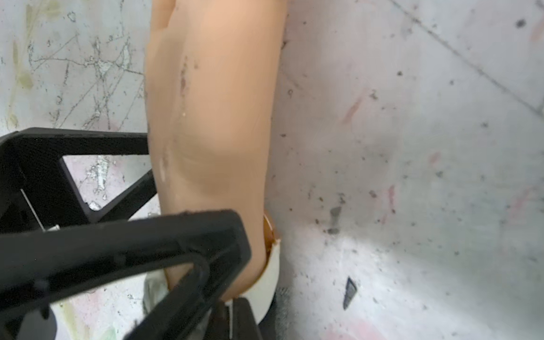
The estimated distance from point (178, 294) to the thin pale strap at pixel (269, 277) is 2 in.
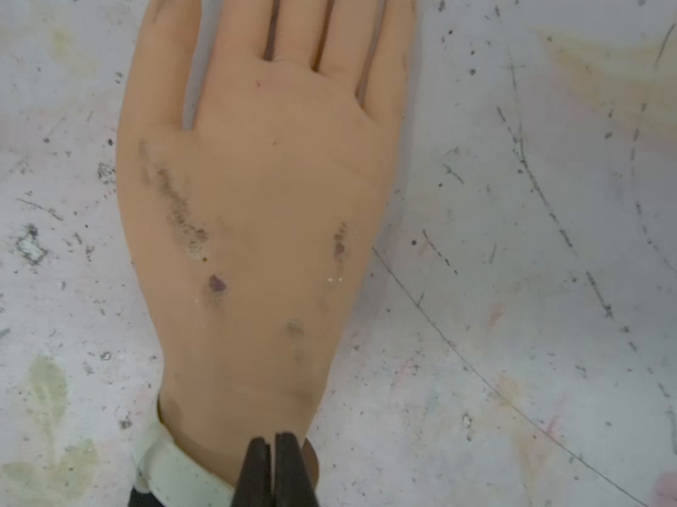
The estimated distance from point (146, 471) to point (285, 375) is 2 in.
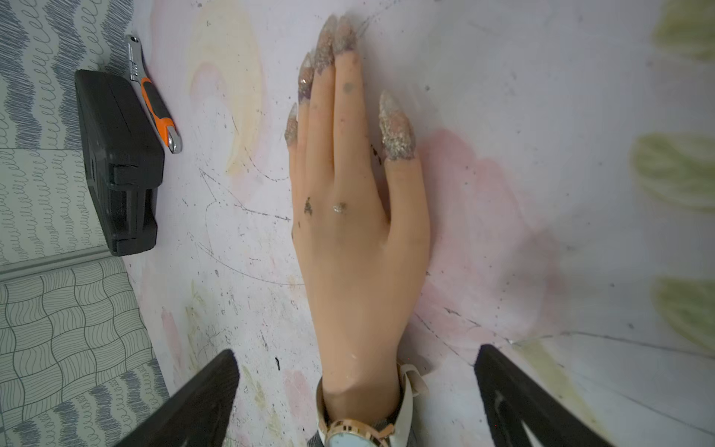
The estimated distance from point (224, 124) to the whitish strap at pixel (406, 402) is 10 in.
